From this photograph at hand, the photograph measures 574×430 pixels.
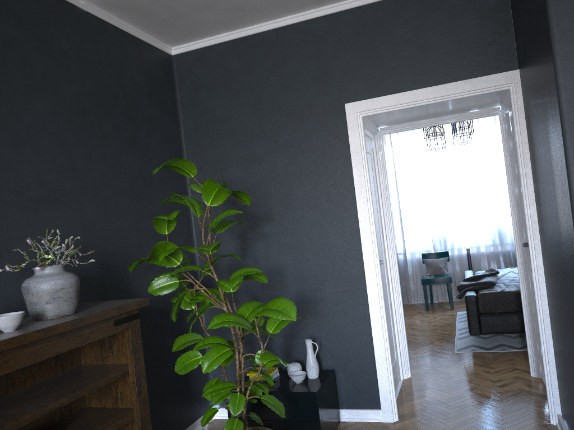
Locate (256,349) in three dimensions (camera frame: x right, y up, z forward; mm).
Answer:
(-238, -982, 3866)

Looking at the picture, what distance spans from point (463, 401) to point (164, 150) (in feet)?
9.63

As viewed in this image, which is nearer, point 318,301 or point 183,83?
point 318,301

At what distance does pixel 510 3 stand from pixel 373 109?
107cm

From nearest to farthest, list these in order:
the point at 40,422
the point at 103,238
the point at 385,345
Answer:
the point at 40,422 < the point at 103,238 < the point at 385,345

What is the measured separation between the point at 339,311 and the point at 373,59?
71.6 inches

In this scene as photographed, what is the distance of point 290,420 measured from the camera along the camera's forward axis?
3223mm

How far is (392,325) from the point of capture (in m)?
4.24

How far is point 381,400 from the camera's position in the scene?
3.51m

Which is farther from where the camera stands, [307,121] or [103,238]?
[307,121]

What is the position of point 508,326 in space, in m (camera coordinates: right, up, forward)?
(2.16, -1.01, 4.85)

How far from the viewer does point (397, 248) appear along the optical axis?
8.00 m

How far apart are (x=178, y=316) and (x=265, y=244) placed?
84 cm

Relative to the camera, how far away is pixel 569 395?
2762 millimetres

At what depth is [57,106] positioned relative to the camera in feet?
9.16

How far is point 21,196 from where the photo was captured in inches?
98.1

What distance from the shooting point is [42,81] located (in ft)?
8.88

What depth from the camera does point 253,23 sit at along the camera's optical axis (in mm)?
3726

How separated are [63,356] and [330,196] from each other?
2016 millimetres

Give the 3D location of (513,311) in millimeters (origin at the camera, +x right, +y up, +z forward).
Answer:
(2255, -877, 4944)

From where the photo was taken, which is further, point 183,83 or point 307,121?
point 183,83

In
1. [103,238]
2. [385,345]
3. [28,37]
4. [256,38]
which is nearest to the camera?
[28,37]

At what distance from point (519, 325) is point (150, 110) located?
12.8 feet
